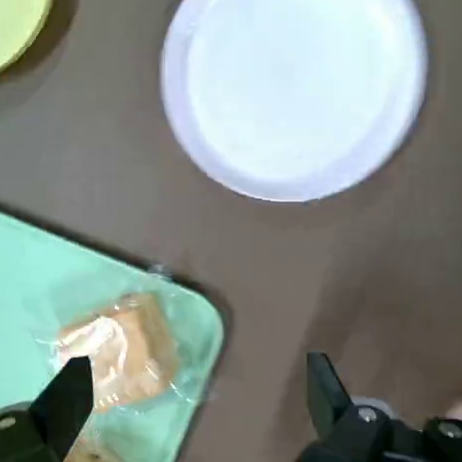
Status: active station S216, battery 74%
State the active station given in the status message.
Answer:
Station S216
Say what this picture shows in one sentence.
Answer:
A robot gripper's view of a brownish-grey surface with a white plate and a green tray or board holding a tan item wrapped in clear plastic.
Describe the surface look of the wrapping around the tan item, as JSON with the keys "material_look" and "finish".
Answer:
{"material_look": "clear, crinkled plastic", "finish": "shiny"}
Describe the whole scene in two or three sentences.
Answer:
A round white plate lies on a plain brownish-grey surface, with part of a yellow-green object in the upper left corner. On the left, a mint-green tray or board with rounded corners holds a tan, bread-like item in clear plastic wrapping, with part of another tan item below it. Black gripper parts reach in from the bottom edge.
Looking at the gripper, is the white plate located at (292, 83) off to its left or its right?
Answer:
To grasp the white plate located at (292, 83), the jaws have to slide right.
